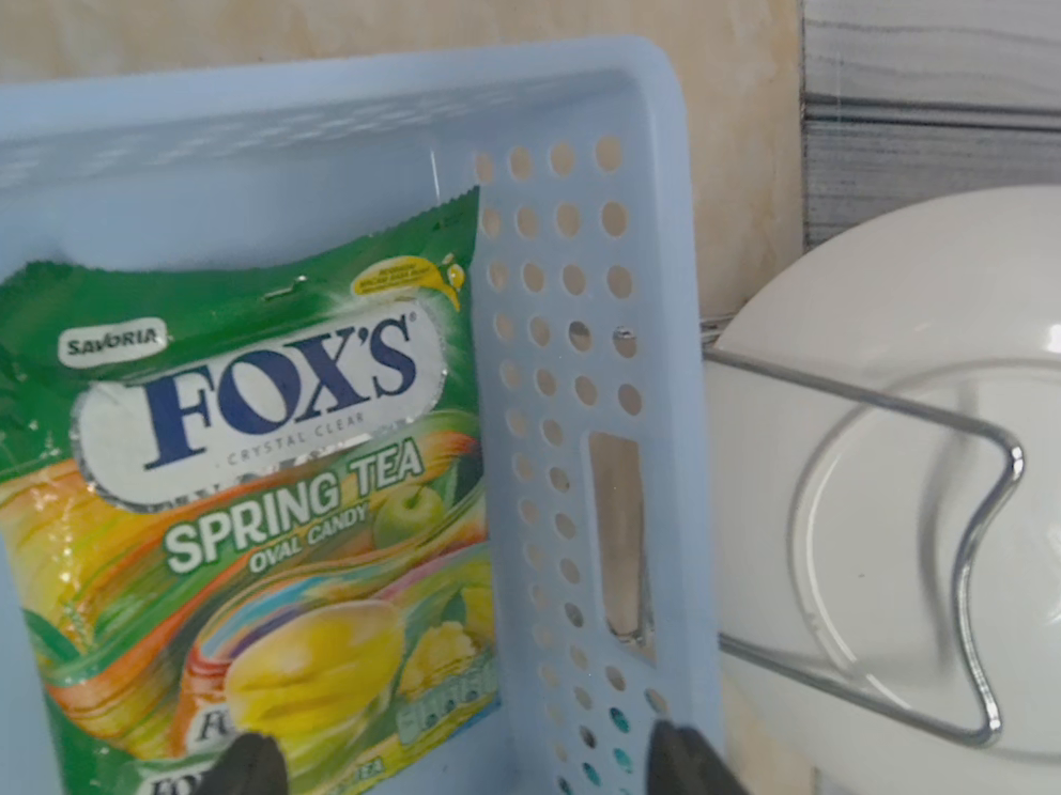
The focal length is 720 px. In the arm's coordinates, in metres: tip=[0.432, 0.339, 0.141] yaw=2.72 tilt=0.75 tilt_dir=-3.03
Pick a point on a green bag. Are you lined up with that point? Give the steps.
Green bag: at (233, 516)
Spot straight below the gripper: (226, 529)
Gap right in the picture ≈ 0.002 m
Gap up in the picture ≈ 0.002 m
Picture right, in the arm's axes = (cos(yaw), sin(yaw)) = (cos(2.72), sin(2.72)) = (-0.912, 0.409)
Picture up, in the arm's axes = (-sin(yaw), cos(yaw)) = (-0.409, -0.912)
Move = gap right × picture right + gap up × picture up = 0.002 × (-0.912, 0.409) + 0.002 × (-0.409, -0.912) = (-0.003, -0.001) m
Goal = tip + move = (0.432, 0.339) + (-0.003, -0.001) = (0.429, 0.338) m
Length of the move = √((-0.003)² + (-0.001)²) = 0.003 m
Lined up (within 0.02 m)? 0.003 < 0.02, so yes
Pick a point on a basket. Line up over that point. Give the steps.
Basket: at (13, 119)
Spot straight below the gripper: (226, 529)
Gap right in the picture ≈ -0.043 m
Gap up in the picture ≈ 0.075 m
Picture right, in the arm's axes = (cos(yaw), sin(yaw)) = (cos(2.72), sin(2.72)) = (-0.912, 0.409)
Picture up, in the arm's axes = (-sin(yaw), cos(yaw)) = (-0.409, -0.912)
Move = gap right × picture right + gap up × picture up = -0.043 × (-0.912, 0.409) + 0.075 × (-0.409, -0.912) = (0.009, -0.086) m
Goal = tip + move = (0.432, 0.339) + (0.009, -0.086) = (0.441, 0.253) m
Length of the move = √(0.009² + (-0.086)²) = 0.086 m
Already lined up (within 0.02 m)? 0.086 ≥ 0.02, so no
